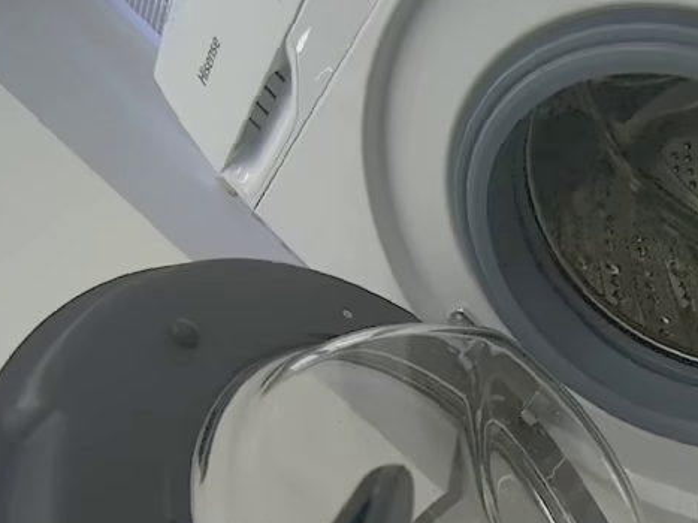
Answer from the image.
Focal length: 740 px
What's the depth to the surface at [501, 157] in millimetres? Tell me briefly. Answer: It's 482 millimeters away.
The surface at [516, 215] and the surface at [281, 189]: which one is nearer to the camera? Tell me briefly. Answer: The surface at [516, 215] is nearer the lens.
What's the z-distance of the surface at [204, 88] from the camera in millimetres? Tell me briefly. Answer: Roughly 615 millimeters.
Camera distance of the surface at [647, 387] in millimetres? Tell me briefly. Answer: Estimated at 495 millimeters.
